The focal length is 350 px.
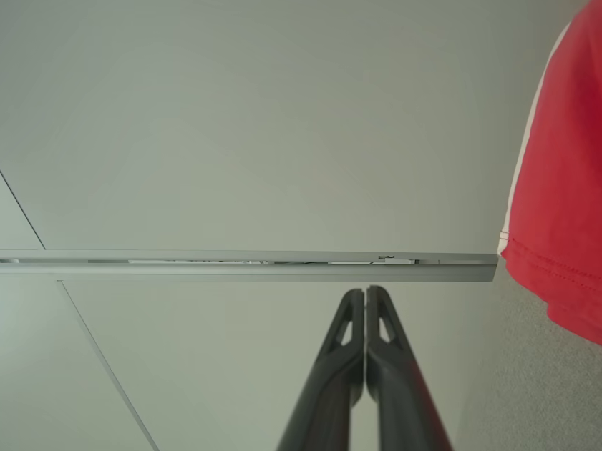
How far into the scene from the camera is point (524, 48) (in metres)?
0.534

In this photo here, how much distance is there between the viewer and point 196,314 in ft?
3.008

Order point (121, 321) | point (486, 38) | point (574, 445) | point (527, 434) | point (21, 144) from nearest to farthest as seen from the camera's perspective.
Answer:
point (574, 445) → point (527, 434) → point (486, 38) → point (21, 144) → point (121, 321)

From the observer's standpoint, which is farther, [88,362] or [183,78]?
[88,362]

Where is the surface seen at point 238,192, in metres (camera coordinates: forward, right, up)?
(0.743, -0.121, 0.063)

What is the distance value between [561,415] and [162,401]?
1.164 metres

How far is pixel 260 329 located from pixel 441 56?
2.339ft

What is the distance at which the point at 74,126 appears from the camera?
739 mm

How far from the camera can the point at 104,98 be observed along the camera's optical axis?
70.5 centimetres

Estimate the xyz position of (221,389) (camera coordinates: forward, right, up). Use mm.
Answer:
(1049, -235, -485)

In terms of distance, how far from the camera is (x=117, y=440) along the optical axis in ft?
4.239

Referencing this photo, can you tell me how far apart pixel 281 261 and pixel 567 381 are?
2.106ft

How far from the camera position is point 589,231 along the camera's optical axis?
12.6 centimetres

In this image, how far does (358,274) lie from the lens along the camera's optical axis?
78.0 centimetres

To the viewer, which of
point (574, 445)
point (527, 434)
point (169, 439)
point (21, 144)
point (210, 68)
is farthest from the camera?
point (169, 439)

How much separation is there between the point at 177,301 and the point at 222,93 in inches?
19.83

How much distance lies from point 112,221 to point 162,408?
2.178 ft

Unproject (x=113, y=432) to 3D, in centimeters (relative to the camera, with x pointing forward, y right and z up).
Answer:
(126.5, -65.2, -72.0)

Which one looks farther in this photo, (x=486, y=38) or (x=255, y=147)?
(x=255, y=147)

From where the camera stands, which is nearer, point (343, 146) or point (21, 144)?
point (343, 146)

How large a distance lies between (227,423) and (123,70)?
1008mm

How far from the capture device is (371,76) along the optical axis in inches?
23.55

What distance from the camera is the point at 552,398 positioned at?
0.782 ft
